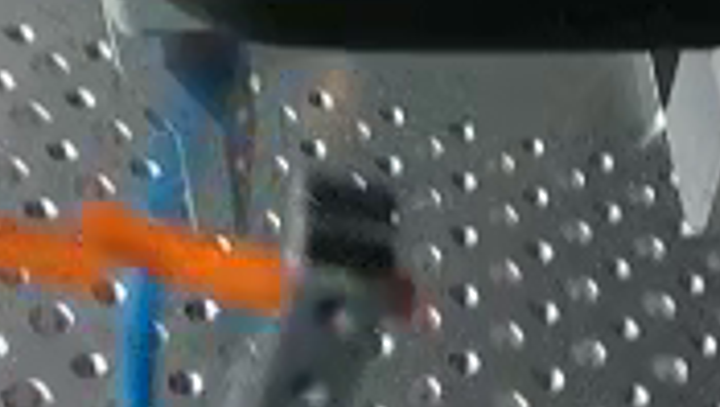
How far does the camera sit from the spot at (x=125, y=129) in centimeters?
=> 31 cm from the camera.
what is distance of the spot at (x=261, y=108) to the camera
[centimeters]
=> 33 cm, roughly.
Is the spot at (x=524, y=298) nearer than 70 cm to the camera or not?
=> yes
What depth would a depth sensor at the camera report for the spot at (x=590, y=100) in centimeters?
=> 36 cm or so.
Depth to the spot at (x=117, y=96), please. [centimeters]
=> It's 32 cm away.
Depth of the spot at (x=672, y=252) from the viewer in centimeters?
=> Approximately 32 cm.
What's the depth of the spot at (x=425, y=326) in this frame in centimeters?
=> 29 cm from the camera.
